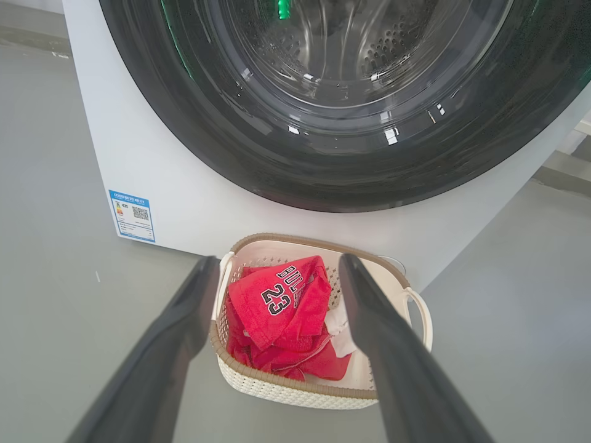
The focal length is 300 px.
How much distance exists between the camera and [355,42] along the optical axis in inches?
13.79

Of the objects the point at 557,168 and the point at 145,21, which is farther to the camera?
the point at 557,168

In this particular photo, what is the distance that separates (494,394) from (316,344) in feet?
1.212

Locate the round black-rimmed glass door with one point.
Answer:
(180,111)

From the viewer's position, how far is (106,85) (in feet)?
1.218

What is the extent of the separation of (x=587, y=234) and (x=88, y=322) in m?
1.449

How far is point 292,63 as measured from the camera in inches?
14.68

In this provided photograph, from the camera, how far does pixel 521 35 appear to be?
0.277 metres

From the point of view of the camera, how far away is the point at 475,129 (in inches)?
13.10

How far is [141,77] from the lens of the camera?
323mm

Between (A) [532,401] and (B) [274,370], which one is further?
(A) [532,401]

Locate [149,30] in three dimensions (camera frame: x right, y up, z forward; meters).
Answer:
(-0.151, 0.198, 0.293)

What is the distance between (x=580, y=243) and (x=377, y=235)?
91.0 centimetres

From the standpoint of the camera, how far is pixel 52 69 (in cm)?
95.5

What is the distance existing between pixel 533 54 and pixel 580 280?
86.0 centimetres

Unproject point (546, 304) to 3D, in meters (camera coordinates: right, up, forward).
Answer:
(0.608, -0.202, 0.752)

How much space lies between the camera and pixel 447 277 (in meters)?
0.730

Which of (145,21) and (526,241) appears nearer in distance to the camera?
(145,21)
